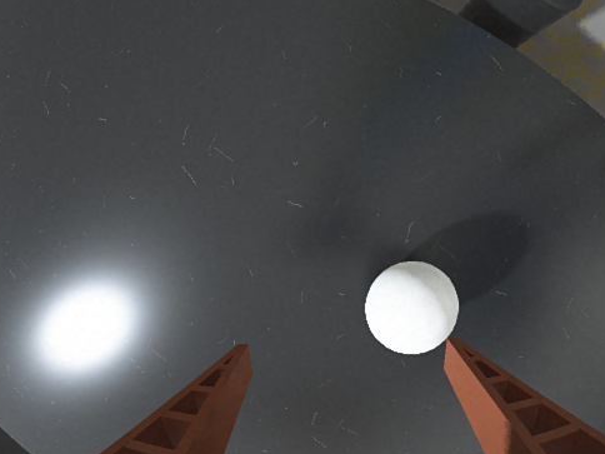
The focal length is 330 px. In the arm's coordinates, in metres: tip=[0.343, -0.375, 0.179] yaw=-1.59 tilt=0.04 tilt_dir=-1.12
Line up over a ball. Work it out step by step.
Ball: pixel (411, 307)
Going straight down, the gripper lands at: (338, 280)
Error right in the image ≈ 0.043 m
Error up in the image ≈ 0.000 m
Image right, in the arm's axes = (cos(yaw), sin(yaw)) = (cos(-1.59), sin(-1.59)) = (-0.019, -1.000)
Image up, in the arm's axes = (-sin(yaw), cos(yaw)) = (1.000, -0.019)
Move = error right * image right + error up * image up = 0.043 * (-0.019, -1.000) + 0.000 * (1.000, -0.019) = (-0.001, -0.043) m
Target = tip + move = (0.343, -0.375) + (-0.001, -0.043) = (0.342, -0.418) m
Distance to move = sqrt((-0.001)^2 + (-0.043)^2) = 0.043 m
Already lined up (within 0.02 m)? 0.043 >= 0.02, so no
